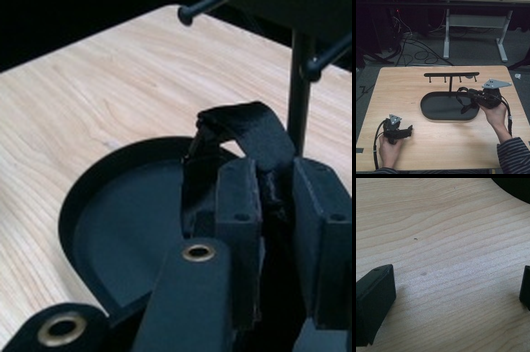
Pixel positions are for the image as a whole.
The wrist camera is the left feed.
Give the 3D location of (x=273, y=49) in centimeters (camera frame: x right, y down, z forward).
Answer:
(12.9, -16.8, 51.0)

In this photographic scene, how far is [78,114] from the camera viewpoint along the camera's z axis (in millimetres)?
458

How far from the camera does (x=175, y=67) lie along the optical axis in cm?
50.6

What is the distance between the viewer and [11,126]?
45.9 cm

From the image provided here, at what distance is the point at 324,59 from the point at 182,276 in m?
0.109

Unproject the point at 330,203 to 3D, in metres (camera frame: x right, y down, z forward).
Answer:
(0.032, 0.006, 0.077)

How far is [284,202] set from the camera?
0.312ft

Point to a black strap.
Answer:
(247, 131)

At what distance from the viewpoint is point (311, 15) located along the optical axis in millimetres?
171

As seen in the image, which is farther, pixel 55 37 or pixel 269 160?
pixel 55 37

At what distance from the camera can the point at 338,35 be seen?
0.166m

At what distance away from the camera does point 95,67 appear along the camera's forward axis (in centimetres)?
52.7

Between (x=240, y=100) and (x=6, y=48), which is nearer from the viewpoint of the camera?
(x=240, y=100)

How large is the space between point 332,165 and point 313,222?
11.65 inches

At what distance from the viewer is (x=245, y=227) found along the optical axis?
7.4cm

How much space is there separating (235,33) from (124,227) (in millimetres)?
352

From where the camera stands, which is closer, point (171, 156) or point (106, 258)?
point (106, 258)

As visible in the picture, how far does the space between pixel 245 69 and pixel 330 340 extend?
0.340 meters
